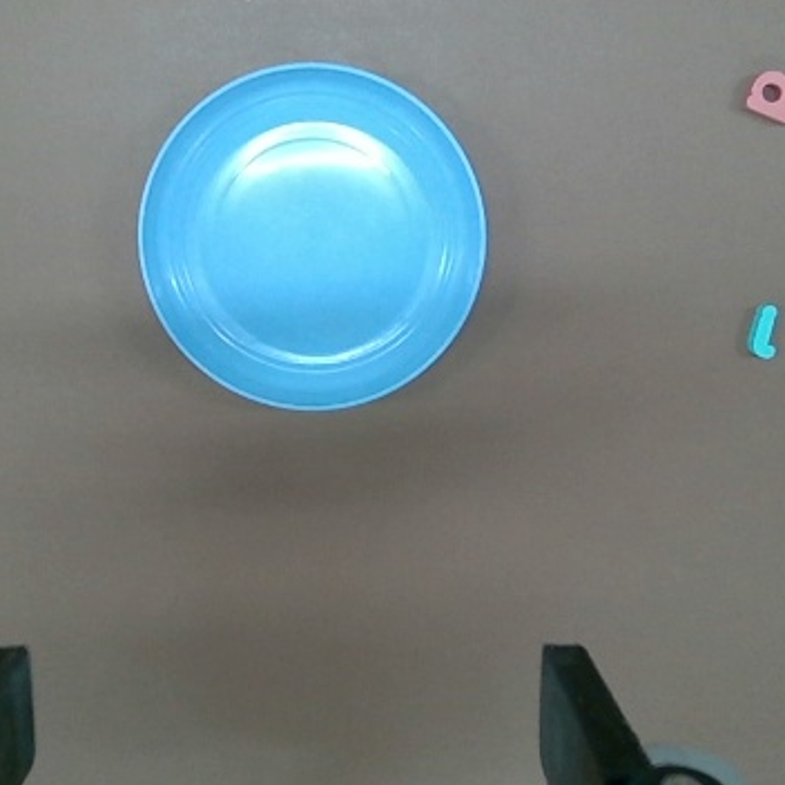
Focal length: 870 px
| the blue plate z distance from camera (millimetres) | 509 |
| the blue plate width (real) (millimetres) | 197 |
